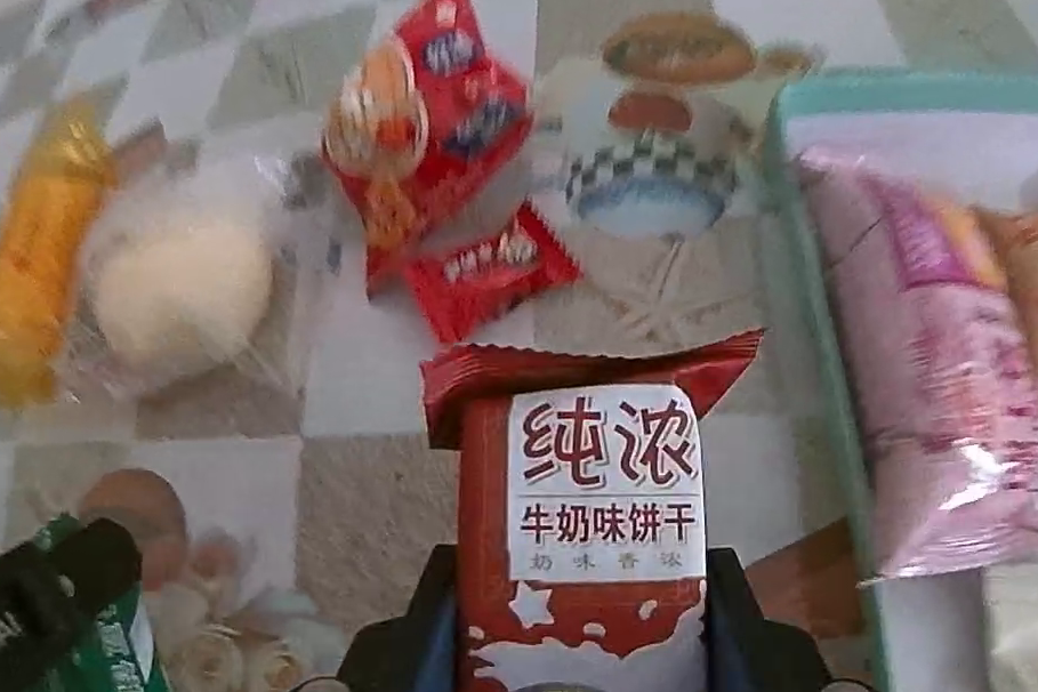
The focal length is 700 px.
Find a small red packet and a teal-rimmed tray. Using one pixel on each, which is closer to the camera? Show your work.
Small red packet: pixel (490, 267), depth ≈ 18.6 cm
Teal-rimmed tray: pixel (815, 216), depth ≈ 16.0 cm
Depths: 16.0 < 18.6
Closer: teal-rimmed tray
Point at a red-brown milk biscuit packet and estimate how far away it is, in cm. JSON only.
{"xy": [581, 479], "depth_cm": 10.4}
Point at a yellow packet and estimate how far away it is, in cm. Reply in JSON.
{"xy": [39, 250], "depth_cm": 17.2}
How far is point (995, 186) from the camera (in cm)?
19.0
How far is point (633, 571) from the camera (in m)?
0.100
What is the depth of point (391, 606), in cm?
16.9
